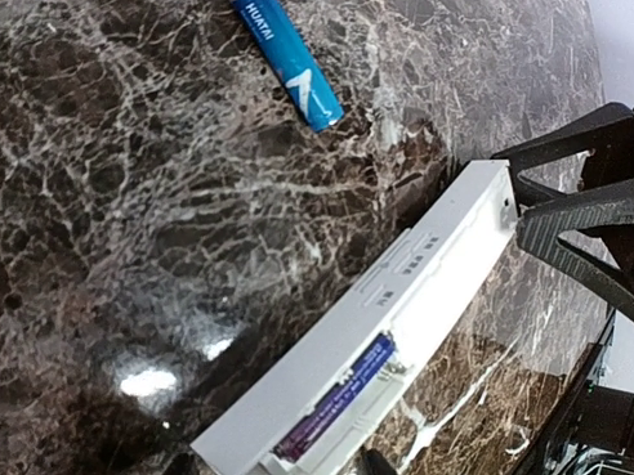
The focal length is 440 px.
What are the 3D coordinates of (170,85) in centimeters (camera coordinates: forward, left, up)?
(9.4, 3.3, 3.5)

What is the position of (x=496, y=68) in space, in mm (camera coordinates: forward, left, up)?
(207, -95, 87)

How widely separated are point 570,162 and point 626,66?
10.37 inches

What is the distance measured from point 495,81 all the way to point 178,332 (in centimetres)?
19.3

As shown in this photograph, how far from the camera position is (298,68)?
10.8cm

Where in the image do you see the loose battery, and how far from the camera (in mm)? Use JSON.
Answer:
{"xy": [286, 55], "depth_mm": 106}

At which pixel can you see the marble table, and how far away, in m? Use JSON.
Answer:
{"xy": [61, 249], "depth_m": 0.081}

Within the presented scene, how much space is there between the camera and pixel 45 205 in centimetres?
7.8

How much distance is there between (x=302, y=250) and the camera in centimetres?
12.5

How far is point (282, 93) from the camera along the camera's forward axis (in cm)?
11.6

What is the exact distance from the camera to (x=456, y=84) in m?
0.178

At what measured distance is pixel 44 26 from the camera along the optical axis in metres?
0.073

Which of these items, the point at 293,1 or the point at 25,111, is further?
the point at 293,1

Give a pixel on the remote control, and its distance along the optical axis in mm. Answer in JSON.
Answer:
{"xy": [383, 339], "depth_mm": 120}

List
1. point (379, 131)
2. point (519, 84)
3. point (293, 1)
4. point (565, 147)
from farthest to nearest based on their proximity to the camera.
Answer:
1. point (519, 84)
2. point (565, 147)
3. point (379, 131)
4. point (293, 1)

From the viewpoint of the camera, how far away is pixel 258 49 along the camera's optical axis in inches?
4.33

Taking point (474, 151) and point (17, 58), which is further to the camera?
point (474, 151)

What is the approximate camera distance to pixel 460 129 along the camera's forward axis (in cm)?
18.1

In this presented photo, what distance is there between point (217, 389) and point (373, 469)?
0.047 metres

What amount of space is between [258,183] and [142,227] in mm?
33
